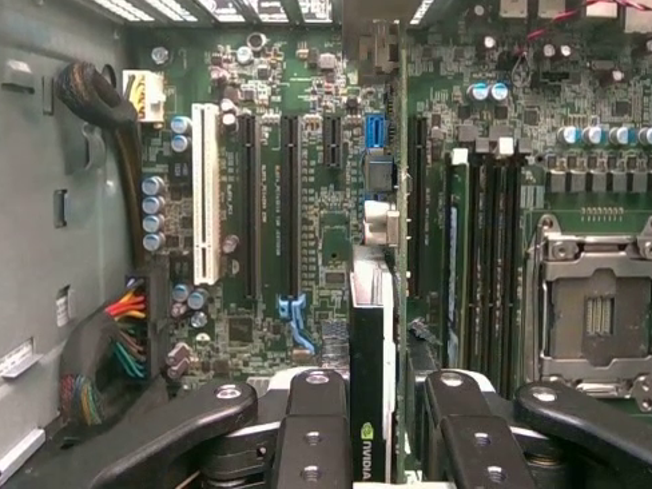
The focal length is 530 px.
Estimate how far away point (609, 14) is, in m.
0.23
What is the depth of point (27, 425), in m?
0.18
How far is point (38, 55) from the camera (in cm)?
18.6
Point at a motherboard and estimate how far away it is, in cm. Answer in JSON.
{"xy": [285, 195], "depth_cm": 26.0}
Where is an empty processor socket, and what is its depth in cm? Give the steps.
Pixel: (599, 309)
Edge pixels: (603, 235), (608, 396)
Apparent size = √((608 − 603)² + (396 − 235)²) = 161 px
Real size ≈ 8.3 cm
Depth = focal length × real size ÷ apparent size = 530 × 8.3 ÷ 161 = 27.3 cm
